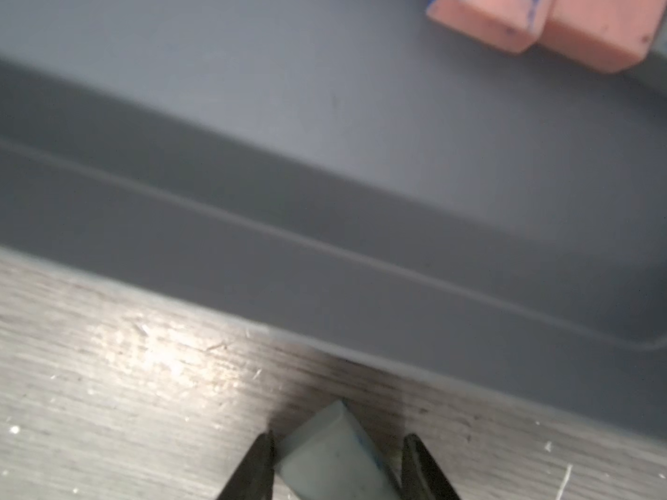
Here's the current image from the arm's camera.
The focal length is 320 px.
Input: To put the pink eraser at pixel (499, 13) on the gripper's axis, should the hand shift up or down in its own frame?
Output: Up
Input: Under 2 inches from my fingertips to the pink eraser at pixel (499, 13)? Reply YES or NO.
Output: NO
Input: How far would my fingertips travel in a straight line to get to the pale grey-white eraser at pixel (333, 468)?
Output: About 1.1 centimeters
